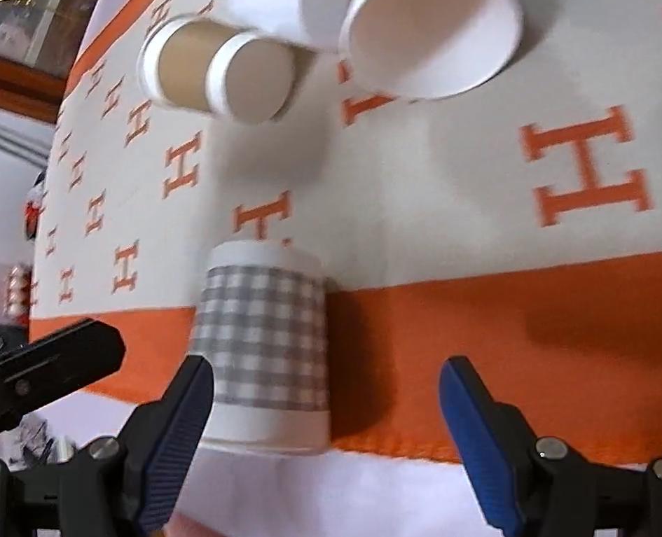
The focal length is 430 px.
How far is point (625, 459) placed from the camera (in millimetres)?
116

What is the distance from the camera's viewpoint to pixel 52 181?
555mm

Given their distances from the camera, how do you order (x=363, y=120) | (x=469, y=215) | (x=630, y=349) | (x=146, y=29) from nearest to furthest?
(x=630, y=349), (x=469, y=215), (x=363, y=120), (x=146, y=29)

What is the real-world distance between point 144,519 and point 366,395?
13.2 centimetres

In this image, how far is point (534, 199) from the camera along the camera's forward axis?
0.152 metres

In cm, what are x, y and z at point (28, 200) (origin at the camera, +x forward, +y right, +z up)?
(137.3, -119.5, 25.5)

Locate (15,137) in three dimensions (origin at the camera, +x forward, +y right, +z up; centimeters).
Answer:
(119.8, -114.9, 46.3)

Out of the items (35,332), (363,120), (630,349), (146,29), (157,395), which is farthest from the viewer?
(35,332)

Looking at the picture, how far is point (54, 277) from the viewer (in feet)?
1.571

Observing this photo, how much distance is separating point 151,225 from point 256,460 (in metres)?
0.201

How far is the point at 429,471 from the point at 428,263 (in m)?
0.089

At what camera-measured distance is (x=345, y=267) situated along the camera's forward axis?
20.3 centimetres

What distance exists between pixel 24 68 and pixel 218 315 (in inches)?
53.88

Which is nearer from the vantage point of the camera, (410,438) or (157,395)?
(410,438)

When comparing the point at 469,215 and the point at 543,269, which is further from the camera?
the point at 469,215

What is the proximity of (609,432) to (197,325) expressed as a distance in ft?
0.546

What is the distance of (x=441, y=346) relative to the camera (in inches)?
6.64

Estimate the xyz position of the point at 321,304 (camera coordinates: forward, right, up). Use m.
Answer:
(0.186, -0.004, -0.016)

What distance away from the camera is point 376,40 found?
0.500 feet

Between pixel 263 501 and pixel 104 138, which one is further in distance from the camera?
pixel 104 138

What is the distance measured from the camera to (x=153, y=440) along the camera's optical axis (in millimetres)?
81

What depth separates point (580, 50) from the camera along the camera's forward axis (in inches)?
5.56

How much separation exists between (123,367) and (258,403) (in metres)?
0.233
